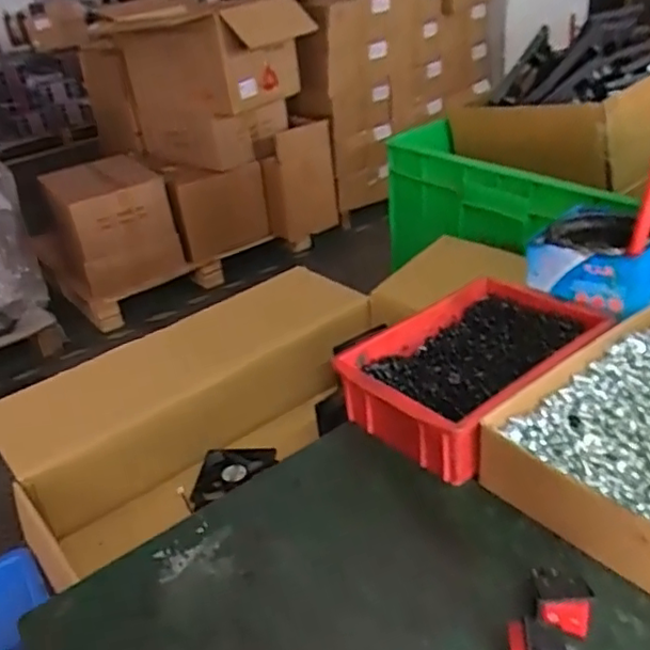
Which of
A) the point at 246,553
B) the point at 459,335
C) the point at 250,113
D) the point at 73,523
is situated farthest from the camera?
the point at 250,113

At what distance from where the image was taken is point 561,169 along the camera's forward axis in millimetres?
1236

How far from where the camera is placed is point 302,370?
3.113ft

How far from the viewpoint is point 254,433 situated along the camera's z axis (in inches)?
36.57

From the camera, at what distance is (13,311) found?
2.328 m

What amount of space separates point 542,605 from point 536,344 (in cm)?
23.9

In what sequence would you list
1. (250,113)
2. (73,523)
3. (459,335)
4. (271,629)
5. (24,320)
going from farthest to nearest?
(250,113) → (24,320) → (73,523) → (459,335) → (271,629)

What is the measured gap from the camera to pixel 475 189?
40.64 inches

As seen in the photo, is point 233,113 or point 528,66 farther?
point 233,113

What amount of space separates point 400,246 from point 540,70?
39.3cm

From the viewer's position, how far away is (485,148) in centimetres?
123.9

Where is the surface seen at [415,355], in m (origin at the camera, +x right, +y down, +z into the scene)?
(0.079, 0.027, 0.581)

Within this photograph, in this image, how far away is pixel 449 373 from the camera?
545 mm

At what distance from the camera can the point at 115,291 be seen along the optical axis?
2553 millimetres

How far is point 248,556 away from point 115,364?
0.531 meters

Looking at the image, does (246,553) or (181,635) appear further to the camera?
(246,553)

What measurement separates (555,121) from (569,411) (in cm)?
80.2

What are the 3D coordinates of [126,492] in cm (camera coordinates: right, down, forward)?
(-25.1, 21.2, 82.5)

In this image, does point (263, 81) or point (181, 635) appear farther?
point (263, 81)

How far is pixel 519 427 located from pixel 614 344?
0.396 ft

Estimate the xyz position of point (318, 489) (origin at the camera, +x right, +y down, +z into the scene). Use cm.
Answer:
(-0.5, 12.0, 48.3)

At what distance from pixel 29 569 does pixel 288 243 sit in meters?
2.158

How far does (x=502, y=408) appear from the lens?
46.1 centimetres
